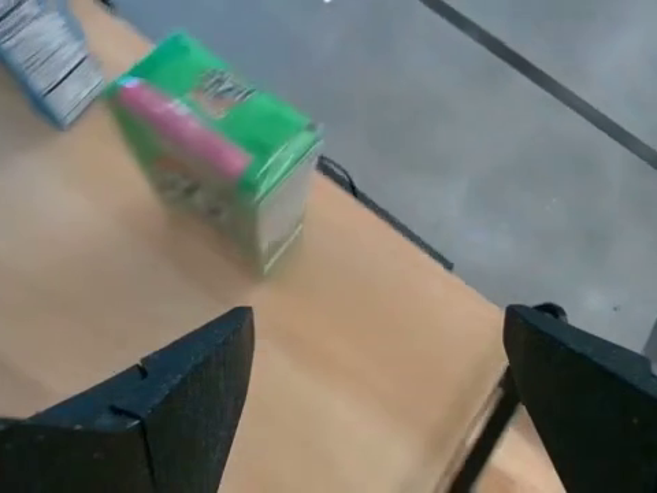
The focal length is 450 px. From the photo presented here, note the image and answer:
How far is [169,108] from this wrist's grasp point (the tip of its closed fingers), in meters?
0.11

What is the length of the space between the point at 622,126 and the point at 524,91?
40.0cm

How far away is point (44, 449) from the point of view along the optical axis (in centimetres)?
4.4

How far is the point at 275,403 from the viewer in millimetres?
250

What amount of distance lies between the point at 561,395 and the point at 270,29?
1.71 meters

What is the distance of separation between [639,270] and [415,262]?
1539 millimetres

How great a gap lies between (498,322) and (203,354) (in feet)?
0.79

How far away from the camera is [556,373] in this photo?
0.268ft

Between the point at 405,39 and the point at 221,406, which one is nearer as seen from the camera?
the point at 221,406

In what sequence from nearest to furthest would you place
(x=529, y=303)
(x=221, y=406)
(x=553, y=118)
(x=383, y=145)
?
1. (x=221, y=406)
2. (x=529, y=303)
3. (x=383, y=145)
4. (x=553, y=118)

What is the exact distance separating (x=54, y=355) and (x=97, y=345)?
2.3cm

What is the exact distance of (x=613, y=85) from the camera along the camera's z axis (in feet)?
5.57

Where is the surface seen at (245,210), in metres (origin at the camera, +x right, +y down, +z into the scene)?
(-0.032, -0.014, 0.172)

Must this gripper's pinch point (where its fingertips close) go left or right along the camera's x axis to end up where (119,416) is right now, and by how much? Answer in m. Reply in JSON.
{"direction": "left", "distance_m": 0.041}

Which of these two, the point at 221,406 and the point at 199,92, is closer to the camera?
the point at 221,406

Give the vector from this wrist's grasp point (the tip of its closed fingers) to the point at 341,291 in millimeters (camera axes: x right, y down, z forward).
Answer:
(-6, 9, 165)

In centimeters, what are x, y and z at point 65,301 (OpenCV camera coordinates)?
(-14.9, 3.1, 25.4)

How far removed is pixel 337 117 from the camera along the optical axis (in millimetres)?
1496

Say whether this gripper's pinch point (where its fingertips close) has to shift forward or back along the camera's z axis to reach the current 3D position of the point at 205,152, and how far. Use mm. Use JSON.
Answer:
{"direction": "forward", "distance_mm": 49}

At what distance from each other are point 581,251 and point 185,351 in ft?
5.33

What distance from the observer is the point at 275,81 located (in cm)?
150.9

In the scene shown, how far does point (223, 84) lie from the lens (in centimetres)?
16.4

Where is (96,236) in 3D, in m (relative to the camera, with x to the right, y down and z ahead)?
(-0.138, -0.006, 0.267)

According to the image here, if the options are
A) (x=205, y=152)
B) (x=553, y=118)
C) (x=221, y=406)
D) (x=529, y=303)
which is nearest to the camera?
(x=221, y=406)

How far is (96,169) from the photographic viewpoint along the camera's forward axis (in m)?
0.28

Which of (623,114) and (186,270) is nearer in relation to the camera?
(186,270)

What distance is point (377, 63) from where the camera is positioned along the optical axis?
158.6cm
